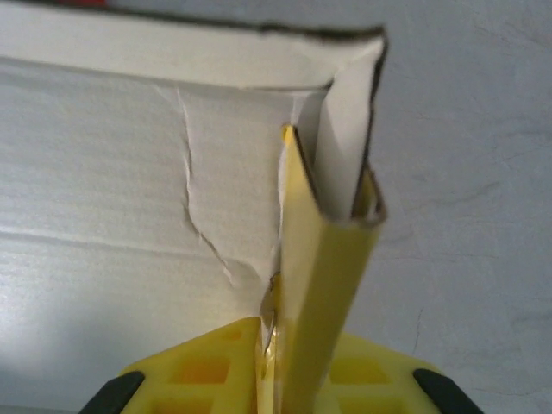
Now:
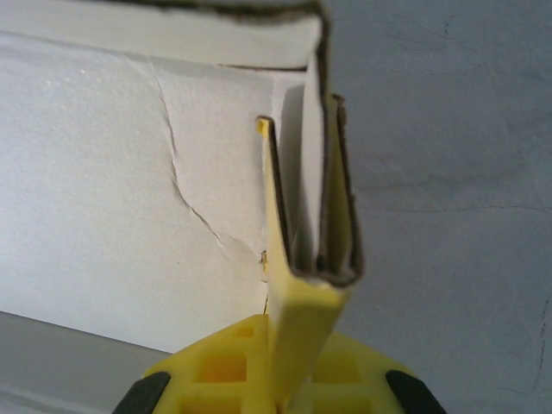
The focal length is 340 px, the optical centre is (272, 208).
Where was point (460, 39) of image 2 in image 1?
[377, 157]
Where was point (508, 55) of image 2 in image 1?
[406, 166]
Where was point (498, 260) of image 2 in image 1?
[394, 287]
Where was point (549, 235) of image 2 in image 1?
[425, 273]
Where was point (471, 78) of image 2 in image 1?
[383, 181]
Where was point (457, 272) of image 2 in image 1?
[371, 294]
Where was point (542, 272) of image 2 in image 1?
[419, 293]
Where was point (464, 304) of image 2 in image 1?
[374, 312]
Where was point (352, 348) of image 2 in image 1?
on the gripper
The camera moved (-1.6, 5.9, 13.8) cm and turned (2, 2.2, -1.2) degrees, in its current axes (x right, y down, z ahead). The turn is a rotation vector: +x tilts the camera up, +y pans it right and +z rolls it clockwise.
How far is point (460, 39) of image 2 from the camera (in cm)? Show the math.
Same point in image 1: (377, 157)
Lens distortion: small
Without the rotation = (377, 157) rotated by (-2, -2.2, 1.2) degrees = (363, 172)
Shift in y = 172 - 39 = 133 px
Pixels from centre = 172 - 208 = -36 px
Depth = (focal length × move down - pixels from centre × move ahead) / shift = (340 × 5.9 - (-36) × 13.8) / 133 = (2006 - (-496.8)) / 133 = 2502.8 / 133 = 18.8 cm
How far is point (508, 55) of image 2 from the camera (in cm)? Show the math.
Same point in image 1: (406, 166)
Lens distortion: small
Without the rotation = (406, 166) rotated by (-2, -2.2, 1.2) degrees = (391, 181)
Shift in y = 181 - 55 = 126 px
Pixels from centre = 181 - 208 = -27 px
Depth = (focal length × move down - pixels from centre × move ahead) / shift = (340 × 5.9 - (-27) × 13.8) / 126 = (2006 - (-372.6)) / 126 = 2378.6 / 126 = 18.9 cm
